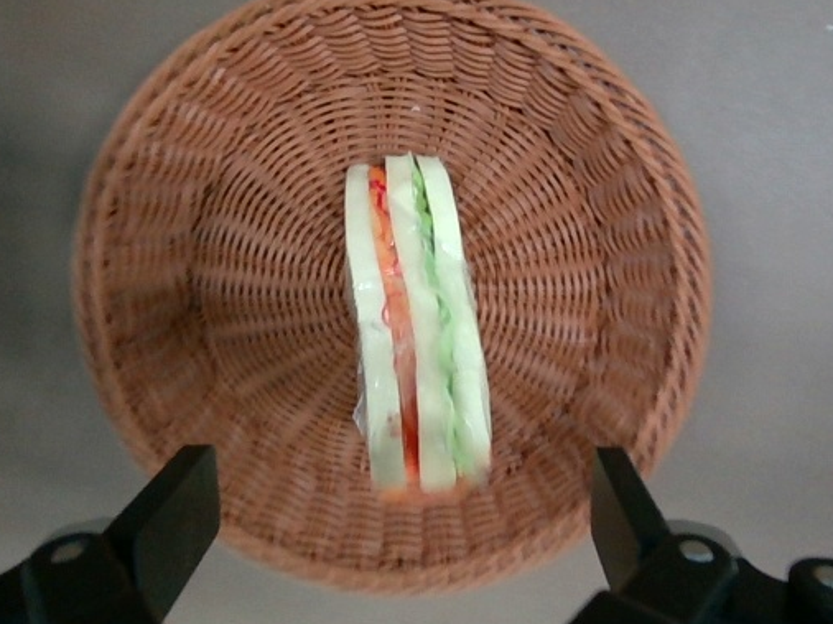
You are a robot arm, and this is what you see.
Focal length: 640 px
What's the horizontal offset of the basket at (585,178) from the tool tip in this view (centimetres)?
Something like 7.7 centimetres right.
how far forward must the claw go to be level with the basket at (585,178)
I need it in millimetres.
About 167 millimetres along the axis.
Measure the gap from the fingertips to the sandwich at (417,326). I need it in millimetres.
approx 91 millimetres
